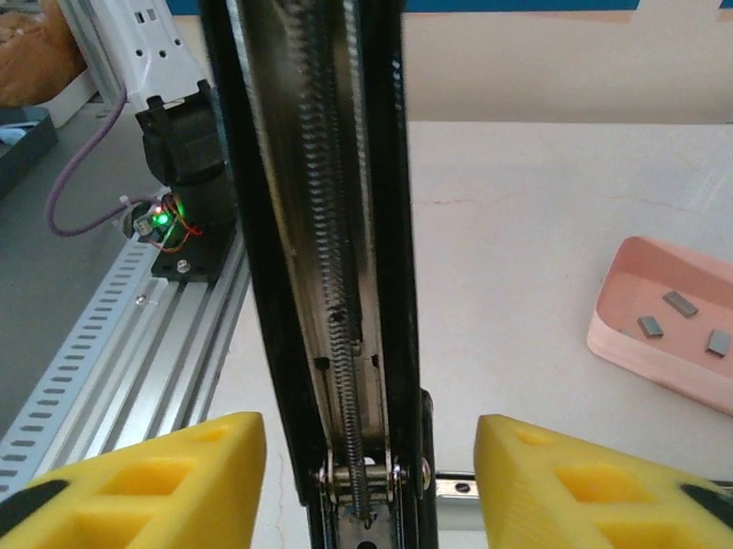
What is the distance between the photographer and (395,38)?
5.1 cm

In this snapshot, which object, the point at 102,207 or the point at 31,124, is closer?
the point at 102,207

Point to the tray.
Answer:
(617,331)

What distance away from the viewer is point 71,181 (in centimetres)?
58.4

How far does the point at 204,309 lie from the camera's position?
430mm

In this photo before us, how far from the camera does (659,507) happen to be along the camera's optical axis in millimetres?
58

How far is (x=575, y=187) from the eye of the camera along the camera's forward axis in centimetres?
54.7

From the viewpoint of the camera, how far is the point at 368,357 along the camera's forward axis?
0.073 m

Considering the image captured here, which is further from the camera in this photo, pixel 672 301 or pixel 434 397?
pixel 672 301

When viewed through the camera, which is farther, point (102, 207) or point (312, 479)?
point (102, 207)

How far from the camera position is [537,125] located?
65.5 centimetres

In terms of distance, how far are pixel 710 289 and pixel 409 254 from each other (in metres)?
0.459

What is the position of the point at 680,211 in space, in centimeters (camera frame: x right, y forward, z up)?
(36.3, 51.0, 7.3)

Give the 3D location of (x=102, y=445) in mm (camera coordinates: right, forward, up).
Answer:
(-197, 335, -129)

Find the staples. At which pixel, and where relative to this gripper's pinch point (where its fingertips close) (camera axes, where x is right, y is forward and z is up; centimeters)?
[680, 303], offset (28.7, 31.2, 0.7)

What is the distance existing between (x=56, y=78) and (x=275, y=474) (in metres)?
0.680

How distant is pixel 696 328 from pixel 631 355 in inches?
3.72

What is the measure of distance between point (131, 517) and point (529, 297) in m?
0.412

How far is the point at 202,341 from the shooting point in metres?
0.400
